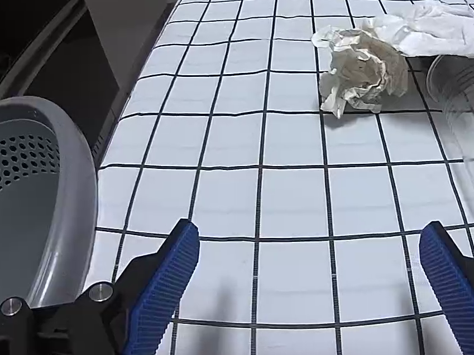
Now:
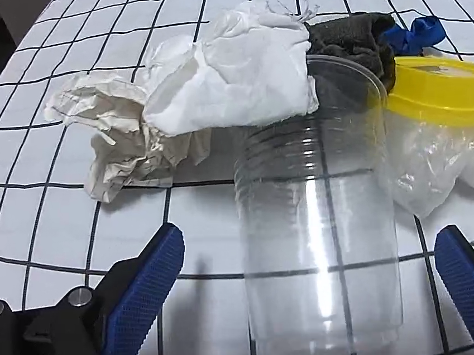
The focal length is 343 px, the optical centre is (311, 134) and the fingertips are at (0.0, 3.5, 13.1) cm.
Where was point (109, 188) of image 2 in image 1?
[343, 106]
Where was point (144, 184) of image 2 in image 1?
[363, 108]
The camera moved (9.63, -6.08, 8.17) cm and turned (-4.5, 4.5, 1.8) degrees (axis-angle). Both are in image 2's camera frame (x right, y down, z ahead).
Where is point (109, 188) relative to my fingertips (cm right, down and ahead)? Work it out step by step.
Same point in image 1: (343, 106)
Lens distortion: too large to triangulate
Estimated depth: about 13.8 cm
Right of the camera: about -9.4 cm
Down from the camera: about 2.5 cm
Offset = (right, down, depth) - fingertips = (-9.4, 2.5, 13.8) - (0.0, 3.5, 13.1) = (-9.4, -1.0, 0.7) cm
Would the fingertips close on that exact spot? no
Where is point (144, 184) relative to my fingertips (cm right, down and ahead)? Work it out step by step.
Same point in image 1: (363, 108)
Lens distortion: too large to triangulate
Estimated depth: about 14.8 cm
Right of the camera: about -7.9 cm
Down from the camera: about 2.4 cm
Offset = (right, down, depth) - fingertips = (-7.9, 2.4, 14.8) - (0.0, 3.5, 13.1) = (-7.9, -1.1, 1.7) cm
Would the fingertips close on that exact spot? no
